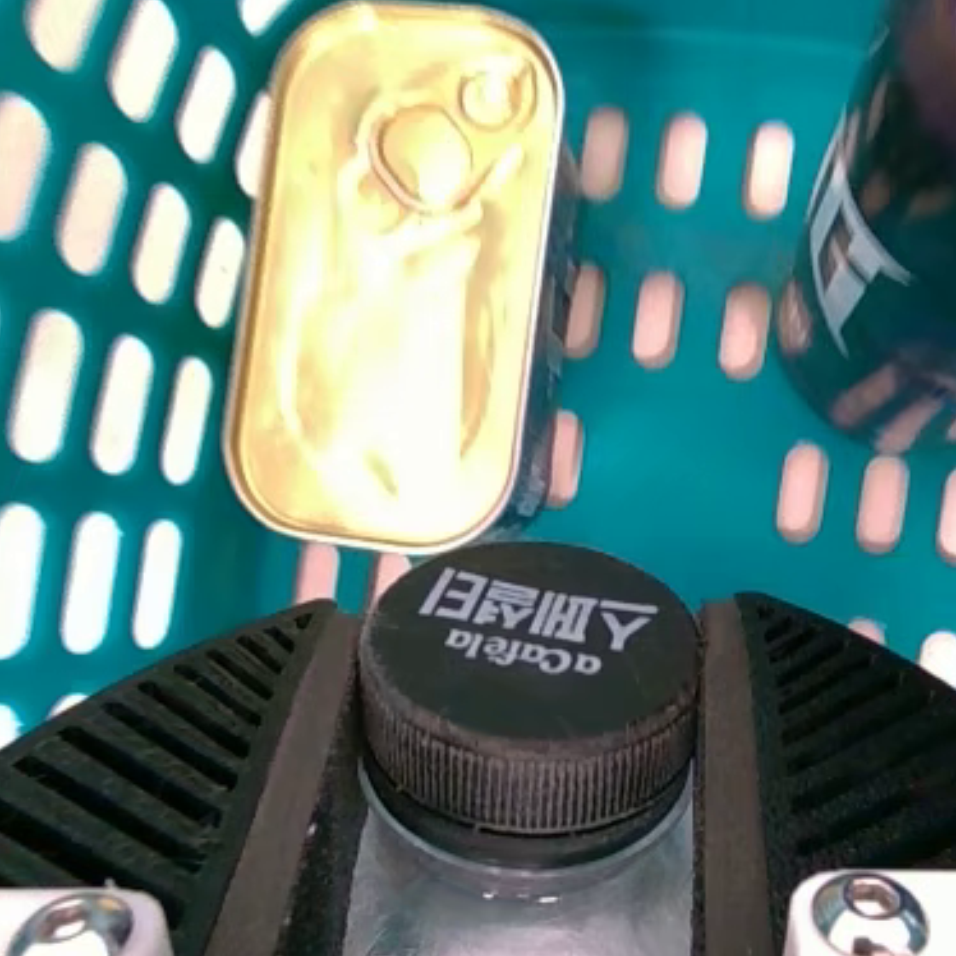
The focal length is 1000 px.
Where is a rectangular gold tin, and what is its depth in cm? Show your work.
Location: (394, 274)
Edge pixels: (375, 548), (439, 4)
Size in the image = sqrt((439 - 375)^2 + (548 - 4)^2) = 548 px
Physical size: about 10.2 cm
Distance from the camera = focal length * physical size / size in the image = 1000 * 10.2 / 548 = 18.6 cm
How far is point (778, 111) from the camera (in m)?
0.229
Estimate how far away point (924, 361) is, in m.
0.145
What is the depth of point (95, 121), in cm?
17.3
